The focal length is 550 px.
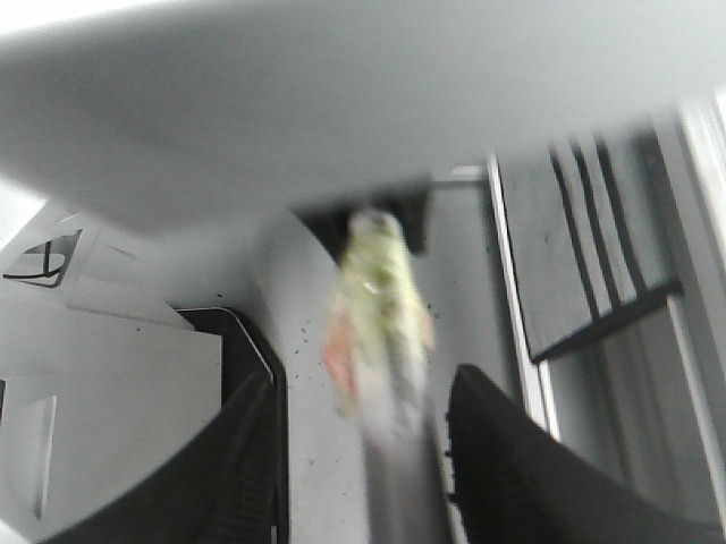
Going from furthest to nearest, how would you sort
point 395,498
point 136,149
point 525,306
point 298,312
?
point 298,312
point 525,306
point 395,498
point 136,149

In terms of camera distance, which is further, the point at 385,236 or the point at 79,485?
the point at 79,485

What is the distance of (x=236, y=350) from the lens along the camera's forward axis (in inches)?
38.05

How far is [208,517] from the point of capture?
0.219 ft

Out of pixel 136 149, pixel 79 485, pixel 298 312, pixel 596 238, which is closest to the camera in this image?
pixel 136 149

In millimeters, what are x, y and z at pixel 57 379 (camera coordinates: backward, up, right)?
(-545, -116, -302)

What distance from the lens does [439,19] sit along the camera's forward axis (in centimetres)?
4.4

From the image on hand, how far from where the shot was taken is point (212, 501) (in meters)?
0.070

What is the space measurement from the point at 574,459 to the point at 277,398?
958 millimetres

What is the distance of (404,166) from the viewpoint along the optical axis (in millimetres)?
71

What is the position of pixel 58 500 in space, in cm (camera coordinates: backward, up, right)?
(-51.9, -22.3, -28.6)

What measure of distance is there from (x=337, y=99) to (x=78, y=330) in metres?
0.616

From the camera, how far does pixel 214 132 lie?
0.060 metres

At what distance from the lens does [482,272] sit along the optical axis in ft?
3.780

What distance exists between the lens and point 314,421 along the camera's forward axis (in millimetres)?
1038

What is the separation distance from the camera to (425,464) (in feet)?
0.349

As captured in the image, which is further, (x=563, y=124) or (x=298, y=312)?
(x=298, y=312)

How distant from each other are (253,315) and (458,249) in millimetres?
445

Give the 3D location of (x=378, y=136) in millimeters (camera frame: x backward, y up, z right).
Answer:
(-64, 14, 1)

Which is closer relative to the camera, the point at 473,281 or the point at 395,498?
the point at 395,498

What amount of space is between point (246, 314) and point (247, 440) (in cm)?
104.6

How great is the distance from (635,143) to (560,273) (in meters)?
0.163

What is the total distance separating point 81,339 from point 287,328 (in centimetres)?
53.4
